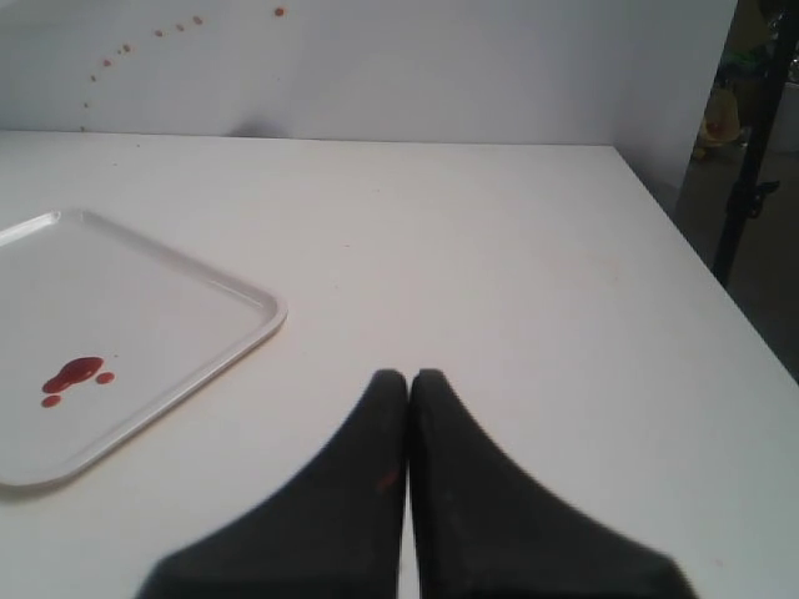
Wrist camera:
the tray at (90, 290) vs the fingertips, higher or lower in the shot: higher
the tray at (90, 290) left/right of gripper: left
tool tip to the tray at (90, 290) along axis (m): 0.312
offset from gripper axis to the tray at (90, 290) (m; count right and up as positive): [-0.218, -0.092]
